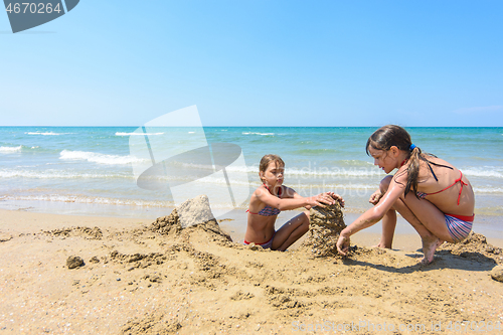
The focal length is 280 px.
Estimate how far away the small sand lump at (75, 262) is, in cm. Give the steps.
Edge pixels: (66, 263), (84, 263)
Physical size ≈ 17.0 cm
Apparent size = 84 - 66 = 18 px
Distance = focal length · physical size / apparent size = 280 · 17.0 / 18 = 264.4 cm
